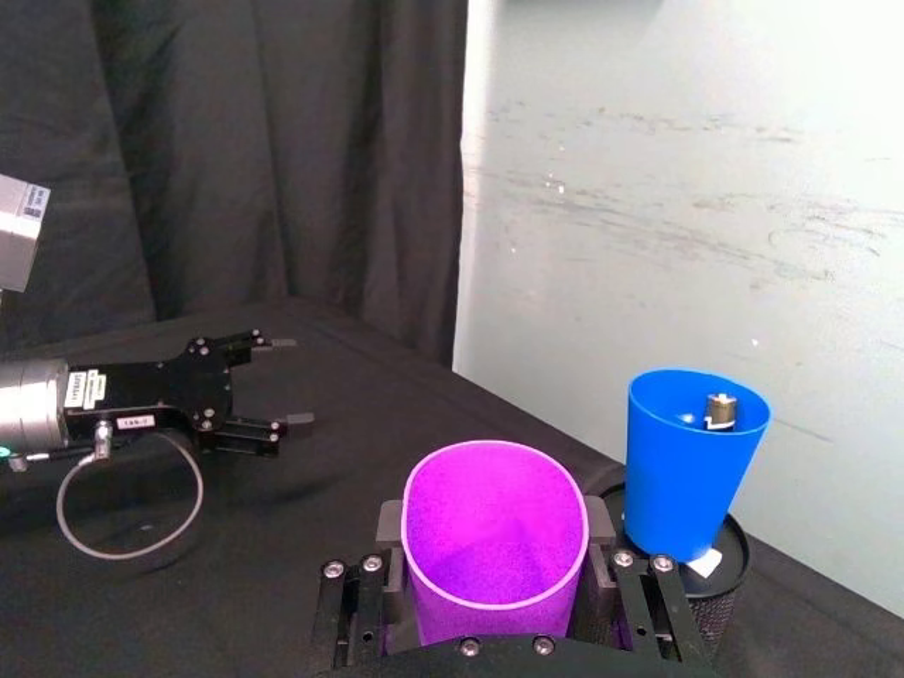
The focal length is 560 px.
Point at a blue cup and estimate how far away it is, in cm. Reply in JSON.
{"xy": [685, 466], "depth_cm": 24.3}
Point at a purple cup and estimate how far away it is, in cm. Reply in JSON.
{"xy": [482, 502], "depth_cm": 16.7}
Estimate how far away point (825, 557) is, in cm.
68.5
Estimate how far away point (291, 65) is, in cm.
75.7
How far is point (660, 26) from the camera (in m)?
0.673
